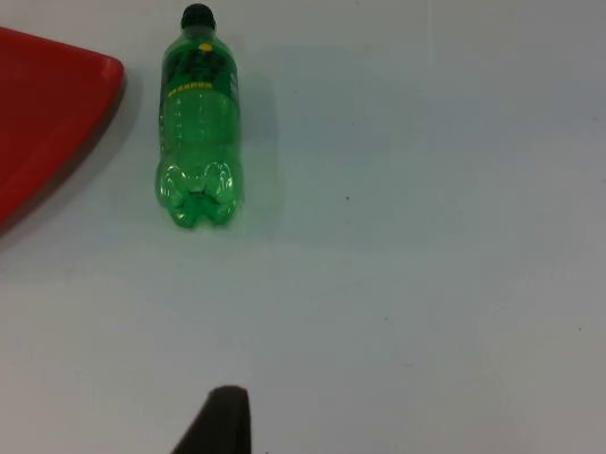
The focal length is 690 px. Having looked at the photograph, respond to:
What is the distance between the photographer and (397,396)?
1.386ft

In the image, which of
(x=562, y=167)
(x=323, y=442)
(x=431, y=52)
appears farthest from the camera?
(x=431, y=52)

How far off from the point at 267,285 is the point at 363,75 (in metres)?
0.254

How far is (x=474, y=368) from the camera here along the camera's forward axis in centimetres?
43.8

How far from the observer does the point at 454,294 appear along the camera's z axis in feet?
1.561

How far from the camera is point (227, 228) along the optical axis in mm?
512

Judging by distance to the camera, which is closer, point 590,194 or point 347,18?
point 590,194

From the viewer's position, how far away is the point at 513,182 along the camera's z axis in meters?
0.550

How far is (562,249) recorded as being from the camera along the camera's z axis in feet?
1.655

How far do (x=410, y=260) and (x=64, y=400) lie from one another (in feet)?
0.816

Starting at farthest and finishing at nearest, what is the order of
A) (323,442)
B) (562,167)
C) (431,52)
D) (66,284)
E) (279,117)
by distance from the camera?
(431,52) > (279,117) > (562,167) > (66,284) > (323,442)

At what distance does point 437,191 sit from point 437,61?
0.170 m

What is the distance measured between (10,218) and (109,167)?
0.085m

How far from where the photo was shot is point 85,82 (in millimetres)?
616

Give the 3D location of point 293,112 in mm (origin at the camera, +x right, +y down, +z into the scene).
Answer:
(-8, -99, 603)

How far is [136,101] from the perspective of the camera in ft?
2.001

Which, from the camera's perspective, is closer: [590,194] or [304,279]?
[304,279]

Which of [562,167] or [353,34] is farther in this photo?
[353,34]

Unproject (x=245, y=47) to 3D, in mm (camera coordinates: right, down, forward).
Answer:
(-55, -172, 667)

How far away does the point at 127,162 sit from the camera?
55.8 cm

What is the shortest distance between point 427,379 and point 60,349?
9.21 inches

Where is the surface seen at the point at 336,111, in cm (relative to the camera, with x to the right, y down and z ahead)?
(2.9, -10.0, 60.5)

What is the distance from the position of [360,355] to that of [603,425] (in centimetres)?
14.6
